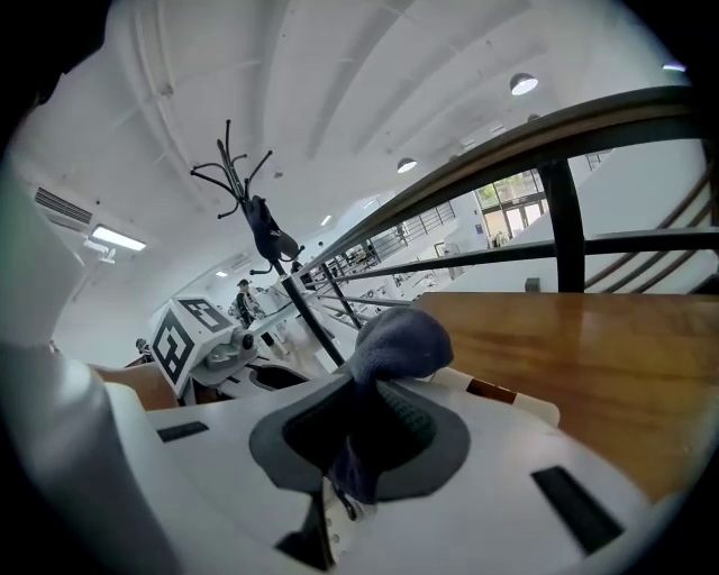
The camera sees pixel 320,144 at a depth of 348 centimeters.
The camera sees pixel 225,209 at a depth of 341 centimeters.
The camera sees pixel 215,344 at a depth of 13 centimeters.
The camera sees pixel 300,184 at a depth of 405 centimeters.
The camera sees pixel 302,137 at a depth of 308 centimeters.
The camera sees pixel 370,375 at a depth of 10 centimeters.
